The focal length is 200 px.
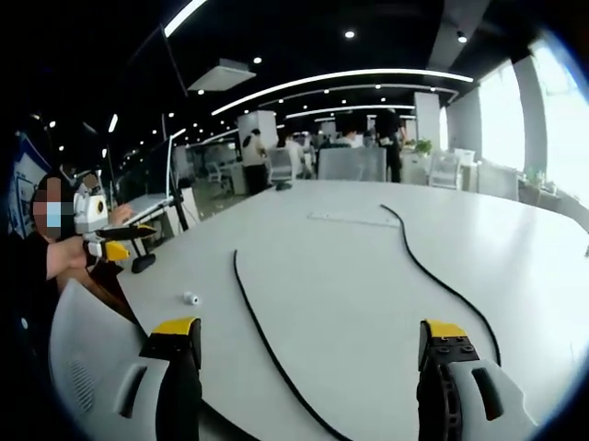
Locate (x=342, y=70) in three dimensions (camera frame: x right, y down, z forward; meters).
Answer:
(0.858, -3.338, 3.060)

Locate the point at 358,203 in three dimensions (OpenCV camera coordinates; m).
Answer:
(0.226, -0.100, 0.758)

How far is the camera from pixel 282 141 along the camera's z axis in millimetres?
3058

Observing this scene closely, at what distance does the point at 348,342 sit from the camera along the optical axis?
0.233 m

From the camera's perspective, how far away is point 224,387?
6.87 inches

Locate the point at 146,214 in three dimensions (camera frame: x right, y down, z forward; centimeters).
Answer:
(-56.9, -5.1, 55.1)

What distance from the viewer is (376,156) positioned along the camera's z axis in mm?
1090

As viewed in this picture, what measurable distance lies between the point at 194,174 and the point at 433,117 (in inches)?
279.21

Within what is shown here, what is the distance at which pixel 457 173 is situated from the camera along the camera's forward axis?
2.149m

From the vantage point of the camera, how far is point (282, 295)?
0.340 meters

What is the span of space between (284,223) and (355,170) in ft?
2.410

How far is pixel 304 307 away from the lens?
1.006 ft

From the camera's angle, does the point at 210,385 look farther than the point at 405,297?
No

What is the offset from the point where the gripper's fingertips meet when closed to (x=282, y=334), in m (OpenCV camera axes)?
(-0.033, 0.096, 0.132)

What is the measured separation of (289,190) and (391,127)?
8.172ft

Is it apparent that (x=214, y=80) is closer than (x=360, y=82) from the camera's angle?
Yes

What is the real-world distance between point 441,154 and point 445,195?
7.313 feet

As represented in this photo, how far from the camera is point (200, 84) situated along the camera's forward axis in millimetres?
2332

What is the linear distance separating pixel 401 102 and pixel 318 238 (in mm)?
6164

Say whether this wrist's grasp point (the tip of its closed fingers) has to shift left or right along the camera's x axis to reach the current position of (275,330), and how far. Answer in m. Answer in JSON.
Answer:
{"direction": "left", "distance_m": 0.044}

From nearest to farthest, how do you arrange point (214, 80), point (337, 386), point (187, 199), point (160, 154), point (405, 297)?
1. point (337, 386)
2. point (405, 297)
3. point (160, 154)
4. point (187, 199)
5. point (214, 80)

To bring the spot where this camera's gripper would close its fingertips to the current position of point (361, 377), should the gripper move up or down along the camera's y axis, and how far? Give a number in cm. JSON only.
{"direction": "down", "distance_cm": 11.9}

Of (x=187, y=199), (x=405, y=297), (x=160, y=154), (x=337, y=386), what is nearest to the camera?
(x=337, y=386)

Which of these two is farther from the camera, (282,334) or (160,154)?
(160,154)

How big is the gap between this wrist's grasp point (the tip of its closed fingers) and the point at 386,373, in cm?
16.2

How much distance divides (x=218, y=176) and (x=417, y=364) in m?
4.987

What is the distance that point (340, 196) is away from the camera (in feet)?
2.843
